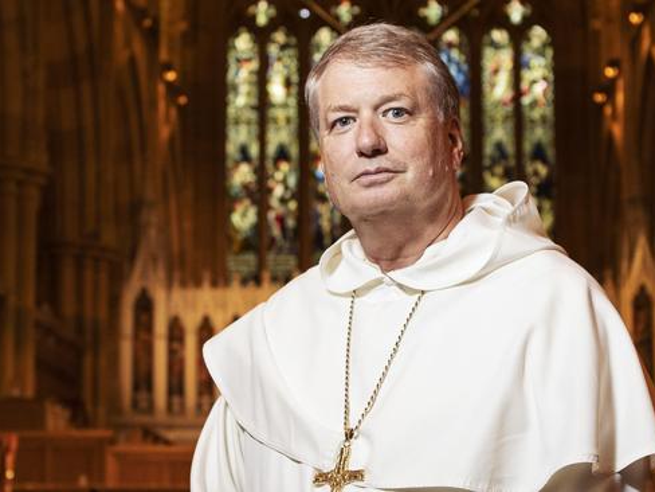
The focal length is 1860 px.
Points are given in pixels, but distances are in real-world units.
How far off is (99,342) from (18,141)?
5225 millimetres

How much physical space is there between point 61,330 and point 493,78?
37.1ft

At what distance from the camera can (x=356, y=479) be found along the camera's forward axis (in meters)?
2.52

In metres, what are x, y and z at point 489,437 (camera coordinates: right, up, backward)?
(0.21, -0.25, -2.41)

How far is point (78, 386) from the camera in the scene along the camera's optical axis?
22604 mm

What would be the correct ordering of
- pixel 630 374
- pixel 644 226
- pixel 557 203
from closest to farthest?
pixel 630 374, pixel 644 226, pixel 557 203

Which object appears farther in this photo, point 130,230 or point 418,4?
point 418,4

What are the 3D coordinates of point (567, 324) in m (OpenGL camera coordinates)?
(0.32, -0.10, -2.45)

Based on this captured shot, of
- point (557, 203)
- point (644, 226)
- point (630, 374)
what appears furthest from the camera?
point (557, 203)

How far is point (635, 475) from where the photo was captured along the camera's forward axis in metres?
2.41

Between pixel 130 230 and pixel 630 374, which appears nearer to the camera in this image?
pixel 630 374

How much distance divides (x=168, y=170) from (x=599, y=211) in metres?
6.67

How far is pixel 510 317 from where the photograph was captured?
2.50 meters

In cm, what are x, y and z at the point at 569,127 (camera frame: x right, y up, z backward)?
(386, 189, -2951)

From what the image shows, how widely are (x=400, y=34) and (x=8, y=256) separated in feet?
52.1

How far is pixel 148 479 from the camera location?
13.8 m

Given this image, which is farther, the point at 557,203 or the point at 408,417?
the point at 557,203

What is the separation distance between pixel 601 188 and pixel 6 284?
1297 centimetres

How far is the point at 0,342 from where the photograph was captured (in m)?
17.7

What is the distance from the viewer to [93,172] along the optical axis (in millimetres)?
23462

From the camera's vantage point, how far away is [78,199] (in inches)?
918

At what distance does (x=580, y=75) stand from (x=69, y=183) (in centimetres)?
1000

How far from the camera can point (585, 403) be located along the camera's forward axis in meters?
2.37
